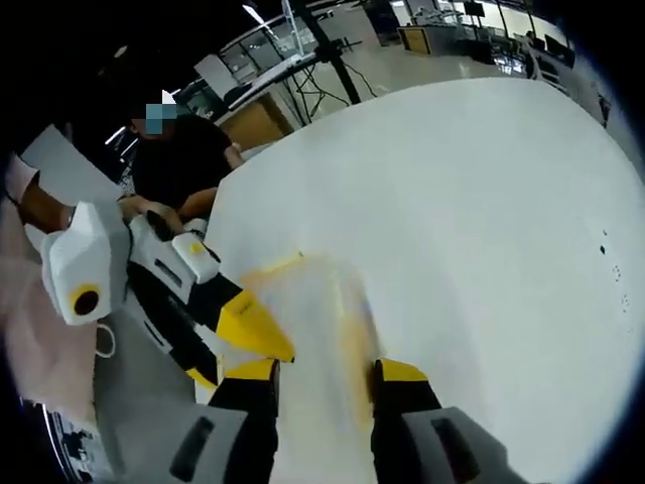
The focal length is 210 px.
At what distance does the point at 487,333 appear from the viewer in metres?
0.13

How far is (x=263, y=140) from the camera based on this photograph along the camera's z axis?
157.2cm

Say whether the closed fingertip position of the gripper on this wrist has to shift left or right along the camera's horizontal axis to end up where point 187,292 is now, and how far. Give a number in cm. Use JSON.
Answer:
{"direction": "left", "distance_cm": 8.5}

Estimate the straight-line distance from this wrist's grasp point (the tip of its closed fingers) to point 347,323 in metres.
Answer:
0.06

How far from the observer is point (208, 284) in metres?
0.10

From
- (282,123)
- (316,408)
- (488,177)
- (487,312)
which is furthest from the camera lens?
(282,123)

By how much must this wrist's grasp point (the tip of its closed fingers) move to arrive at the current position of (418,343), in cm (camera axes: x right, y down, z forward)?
(6.8, 1.7, 2.7)

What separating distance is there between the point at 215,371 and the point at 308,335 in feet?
0.32

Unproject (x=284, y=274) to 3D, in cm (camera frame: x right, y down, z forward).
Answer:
(-4.6, 2.1, 24.6)

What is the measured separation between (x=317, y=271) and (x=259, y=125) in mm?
1731

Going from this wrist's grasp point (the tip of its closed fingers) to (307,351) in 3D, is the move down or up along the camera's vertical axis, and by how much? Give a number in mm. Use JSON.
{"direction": "down", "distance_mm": 36}

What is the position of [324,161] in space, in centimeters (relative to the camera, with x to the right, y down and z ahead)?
(0.0, -15.5, 32.2)

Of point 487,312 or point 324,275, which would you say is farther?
point 324,275

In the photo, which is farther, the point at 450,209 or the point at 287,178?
the point at 287,178

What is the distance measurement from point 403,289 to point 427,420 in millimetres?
143

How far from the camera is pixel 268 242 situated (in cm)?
28.3

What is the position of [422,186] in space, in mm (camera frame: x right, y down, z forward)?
(116, -84, 221)

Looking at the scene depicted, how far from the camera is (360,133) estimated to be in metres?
0.32

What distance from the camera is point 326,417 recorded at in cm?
15.2

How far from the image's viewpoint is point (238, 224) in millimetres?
339

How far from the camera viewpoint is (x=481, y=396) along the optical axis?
0.353 feet

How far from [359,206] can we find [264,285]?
0.489 ft

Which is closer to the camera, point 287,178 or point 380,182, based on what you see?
point 380,182

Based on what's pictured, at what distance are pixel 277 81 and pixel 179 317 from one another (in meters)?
0.59

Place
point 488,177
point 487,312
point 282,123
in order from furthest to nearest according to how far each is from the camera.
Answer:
point 282,123
point 488,177
point 487,312

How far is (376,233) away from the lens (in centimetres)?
21.9

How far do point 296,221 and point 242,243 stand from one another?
9.7 centimetres
